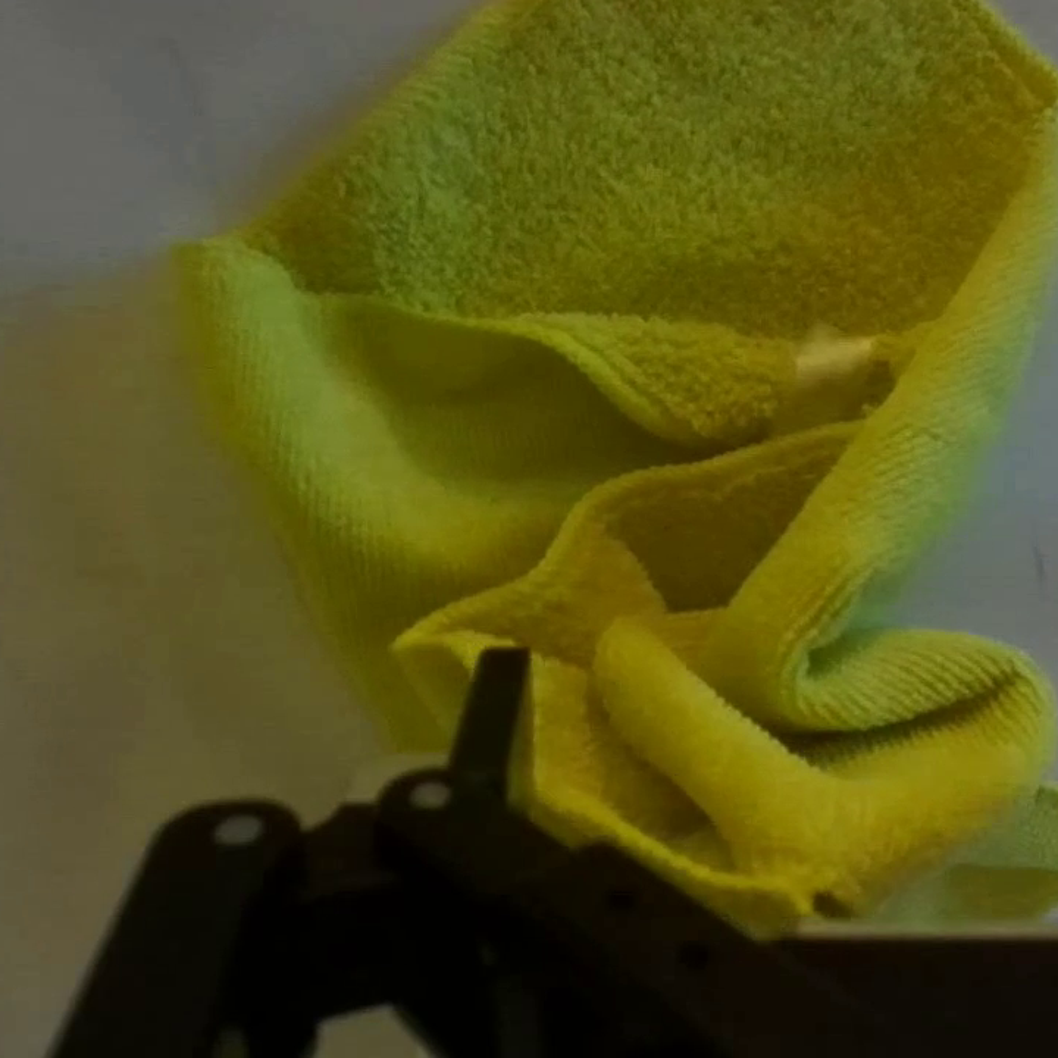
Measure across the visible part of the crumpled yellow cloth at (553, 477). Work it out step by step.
Real span ≈ 13.7 cm
Edge pixels: (259, 499), (984, 445)
Apparent span = √((984 − 259)² + (499 − 445)²) = 727 px
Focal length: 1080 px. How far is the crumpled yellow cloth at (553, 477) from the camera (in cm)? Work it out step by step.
Depth = focal length × real span / apparent span = 1080 × 13.7 / 727 = 20.4 cm
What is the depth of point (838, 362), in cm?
22.5
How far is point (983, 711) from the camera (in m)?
0.197
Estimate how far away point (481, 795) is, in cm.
11.6
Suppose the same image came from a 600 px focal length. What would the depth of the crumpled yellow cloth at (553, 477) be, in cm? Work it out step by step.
Depth = focal length × real span / apparent span = 600 × 13.7 / 727 = 11.3 cm
